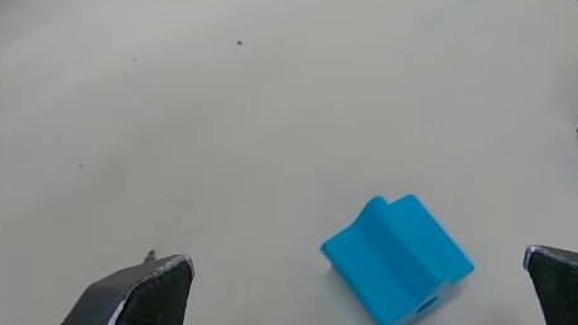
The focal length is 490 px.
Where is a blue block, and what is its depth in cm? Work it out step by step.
Position in the image: (395, 256)
Edge pixels: (356, 294), (438, 223)
Size in pixels = sqrt((438 - 356)^2 + (294 - 223)^2) = 108 px
Actual size ≈ 3.0 cm
Depth = focal length * actual size / size in pixels = 490 * 3.0 / 108 = 13.6 cm
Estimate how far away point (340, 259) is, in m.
0.13
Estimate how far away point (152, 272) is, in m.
0.08
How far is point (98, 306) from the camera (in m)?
0.07
